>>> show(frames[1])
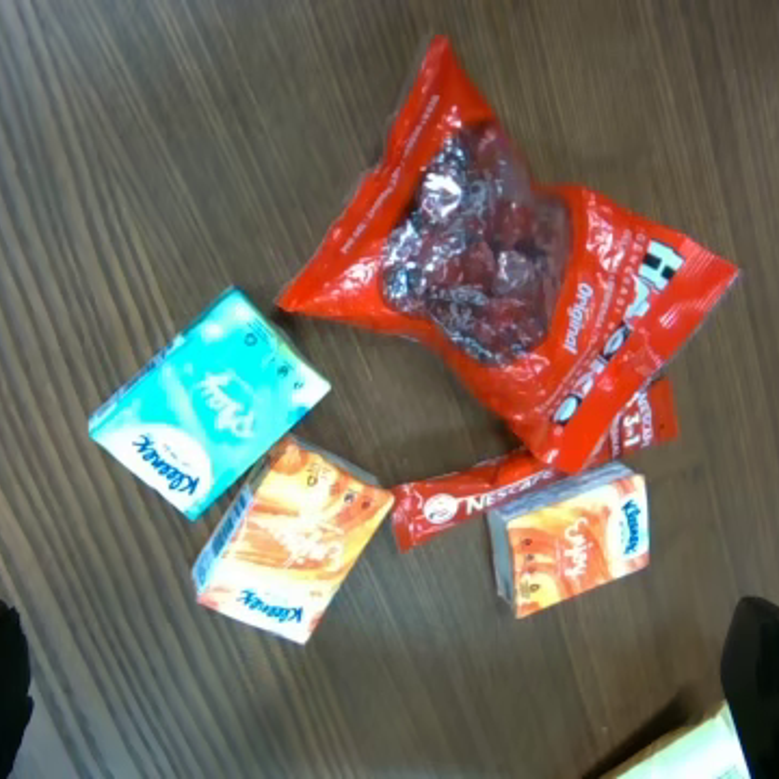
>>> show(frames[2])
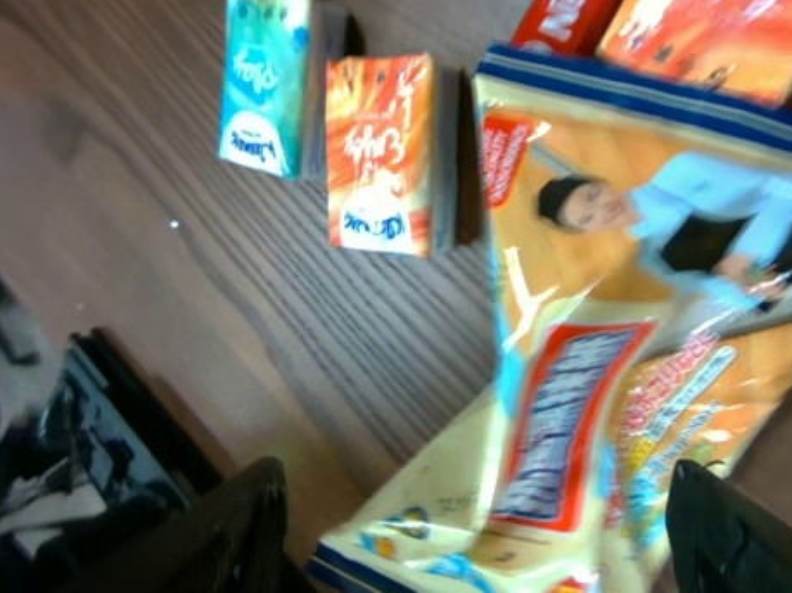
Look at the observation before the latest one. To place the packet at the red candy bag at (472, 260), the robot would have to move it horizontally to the right in the image.
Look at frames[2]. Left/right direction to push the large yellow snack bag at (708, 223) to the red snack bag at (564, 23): left.
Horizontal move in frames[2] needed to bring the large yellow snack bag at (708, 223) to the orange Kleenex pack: left.
